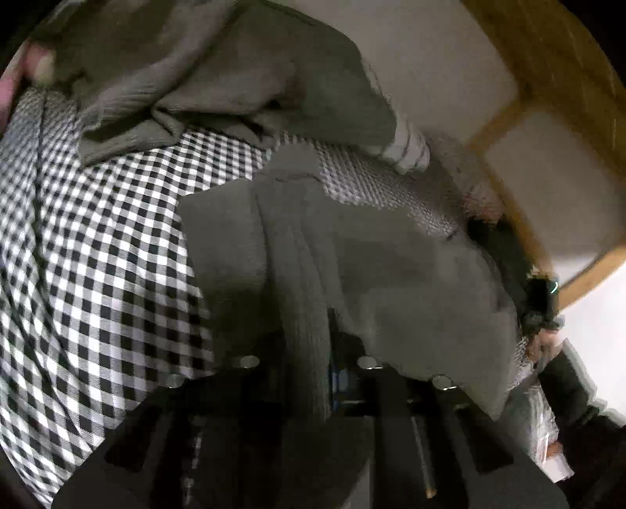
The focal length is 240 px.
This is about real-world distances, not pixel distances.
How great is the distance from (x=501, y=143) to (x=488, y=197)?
51.9 cm

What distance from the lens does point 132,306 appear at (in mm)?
136

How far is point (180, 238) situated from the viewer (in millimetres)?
185

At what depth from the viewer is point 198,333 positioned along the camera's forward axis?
0.157 metres

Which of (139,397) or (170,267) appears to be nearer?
(139,397)

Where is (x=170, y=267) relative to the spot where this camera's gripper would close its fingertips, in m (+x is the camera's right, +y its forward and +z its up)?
(-0.110, 0.037, 0.029)

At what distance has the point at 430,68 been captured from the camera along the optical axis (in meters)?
0.753

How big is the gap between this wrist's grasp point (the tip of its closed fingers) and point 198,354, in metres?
0.087

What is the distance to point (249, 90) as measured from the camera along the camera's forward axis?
22.5 centimetres

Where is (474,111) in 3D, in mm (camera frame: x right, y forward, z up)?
(942, 938, 846)

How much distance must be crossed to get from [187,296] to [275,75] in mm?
280

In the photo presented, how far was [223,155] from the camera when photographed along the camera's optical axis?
0.259 meters

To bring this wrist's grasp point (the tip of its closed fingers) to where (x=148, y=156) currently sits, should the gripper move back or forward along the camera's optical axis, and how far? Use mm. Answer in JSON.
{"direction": "forward", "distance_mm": 67}

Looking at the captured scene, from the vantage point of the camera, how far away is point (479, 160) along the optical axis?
1.102m

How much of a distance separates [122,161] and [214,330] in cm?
19.7

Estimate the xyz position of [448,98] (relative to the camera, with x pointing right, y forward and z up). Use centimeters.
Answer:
(72.4, 88.6, 83.8)

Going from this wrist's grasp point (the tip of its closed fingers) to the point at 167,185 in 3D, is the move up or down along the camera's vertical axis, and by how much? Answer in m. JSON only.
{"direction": "up", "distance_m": 0.108}

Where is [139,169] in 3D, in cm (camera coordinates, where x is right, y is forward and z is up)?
(-17.2, 18.6, 9.1)

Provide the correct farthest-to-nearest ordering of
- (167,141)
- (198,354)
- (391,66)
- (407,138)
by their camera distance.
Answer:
(391,66) → (407,138) → (167,141) → (198,354)

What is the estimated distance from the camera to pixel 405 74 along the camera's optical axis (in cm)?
79.3

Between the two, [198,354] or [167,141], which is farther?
[167,141]

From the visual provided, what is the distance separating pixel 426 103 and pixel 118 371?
1.387 m

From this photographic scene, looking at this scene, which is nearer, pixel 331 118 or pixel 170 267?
pixel 170 267

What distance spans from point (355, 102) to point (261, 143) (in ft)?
0.633

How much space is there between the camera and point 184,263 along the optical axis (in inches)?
6.94

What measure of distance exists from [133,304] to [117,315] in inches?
0.61

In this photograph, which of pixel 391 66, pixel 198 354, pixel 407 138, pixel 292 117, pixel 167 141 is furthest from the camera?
pixel 391 66
